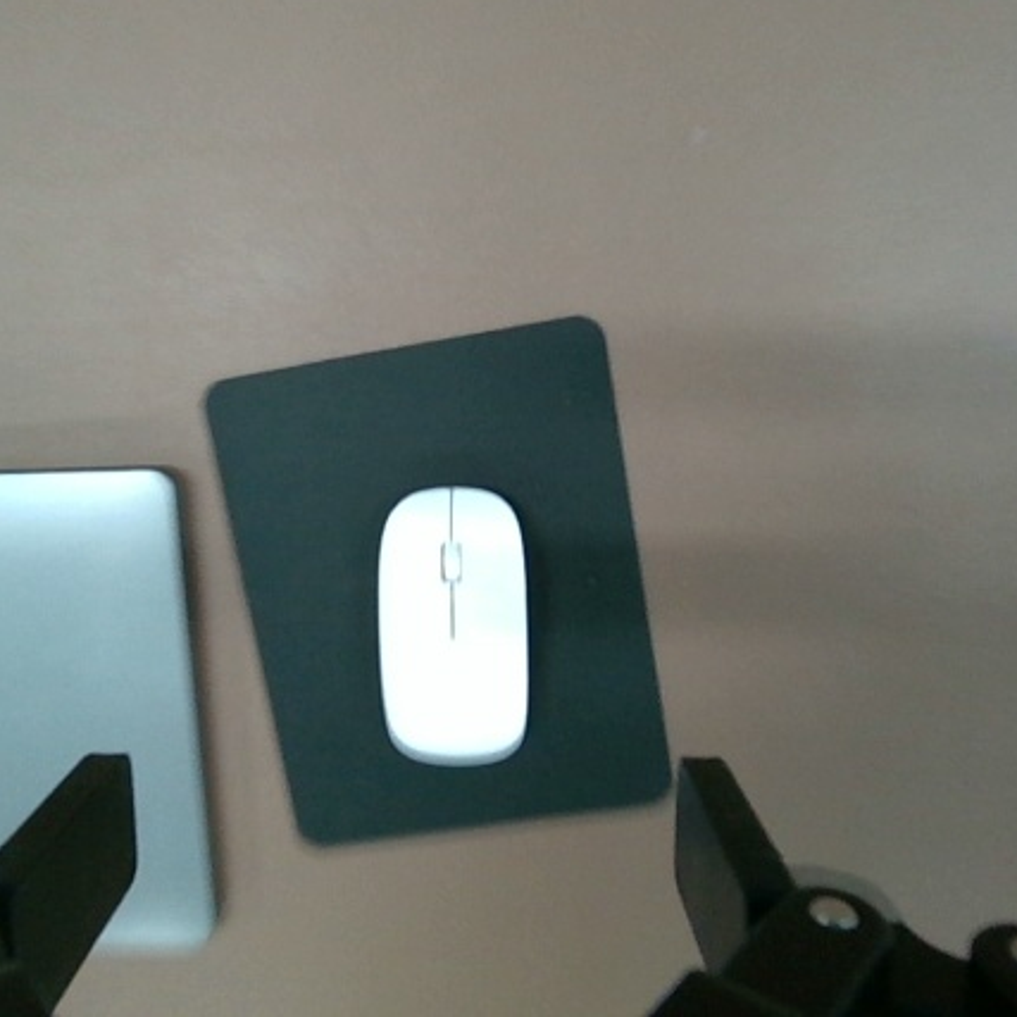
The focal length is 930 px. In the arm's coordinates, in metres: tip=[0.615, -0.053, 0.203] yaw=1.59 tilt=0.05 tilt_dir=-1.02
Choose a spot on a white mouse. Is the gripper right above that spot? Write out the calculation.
White mouse: at (451, 594)
Spot straight below the gripper: (458, 561)
Offset right in the picture ≈ -0.003 m
Offset up in the picture ≈ -0.012 m
Picture right, in the arm's axes = (cos(yaw), sin(yaw)) = (cos(1.59), sin(1.59)) = (-0.019, 1.000)
Picture up, in the arm's axes = (-sin(yaw), cos(yaw)) = (-1.000, -0.019)
Move = offset right · picture right + offset up · picture up = -0.003 · (-0.019, 1.000) + (-0.012) · (-1.000, -0.019) = (0.012, -0.003) m
Goal = tip + move = (0.615, -0.053) + (0.012, -0.003) = (0.627, -0.056) m
Distance to move = √(0.012² + (-0.003)²) = 0.012 m
Lined up (within 0.02 m)? 0.012 < 0.02, so yes
